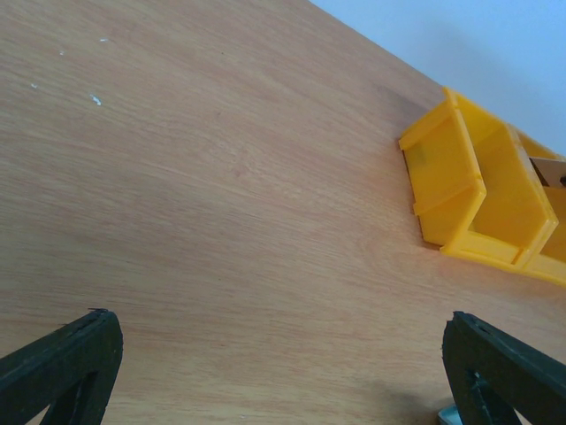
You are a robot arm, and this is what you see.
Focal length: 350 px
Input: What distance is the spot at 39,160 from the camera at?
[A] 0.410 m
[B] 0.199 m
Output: B
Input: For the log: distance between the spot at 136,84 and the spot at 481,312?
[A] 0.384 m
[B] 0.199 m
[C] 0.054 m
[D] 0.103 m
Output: A
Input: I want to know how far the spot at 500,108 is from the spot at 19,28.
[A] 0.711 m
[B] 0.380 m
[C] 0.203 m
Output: A
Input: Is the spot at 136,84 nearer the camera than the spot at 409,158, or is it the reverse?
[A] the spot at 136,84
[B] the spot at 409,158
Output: A
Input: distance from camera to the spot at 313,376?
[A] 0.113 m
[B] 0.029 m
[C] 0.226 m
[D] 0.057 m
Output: C
